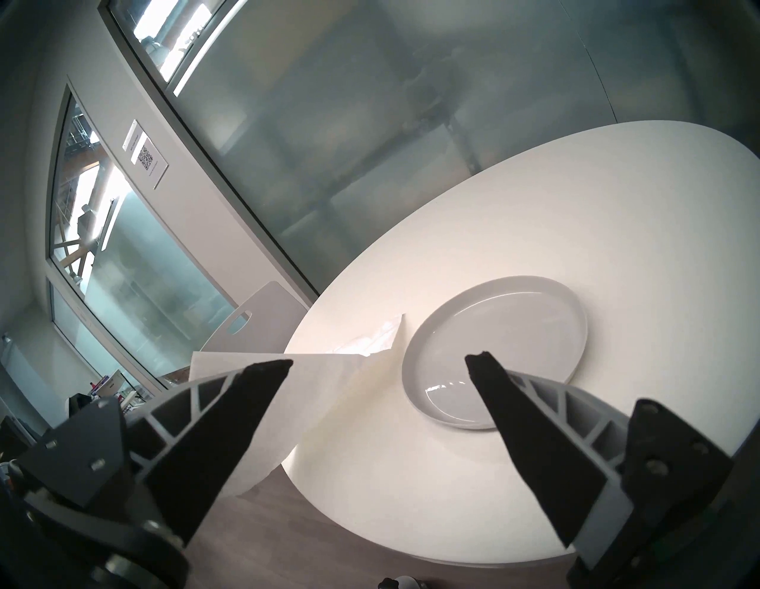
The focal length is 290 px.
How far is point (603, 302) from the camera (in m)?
0.239
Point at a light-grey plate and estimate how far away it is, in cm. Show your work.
Pixel: (526, 320)
Edge pixels: (410, 400), (577, 298)
Size in pixels = √((577 - 410)² + (400 - 298)²) = 196 px
Actual size ≈ 18.2 cm
Depth = focal length × actual size / size in pixels = 290 × 18.2 / 196 = 26.9 cm
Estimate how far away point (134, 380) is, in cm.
368.4
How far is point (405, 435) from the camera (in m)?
0.259
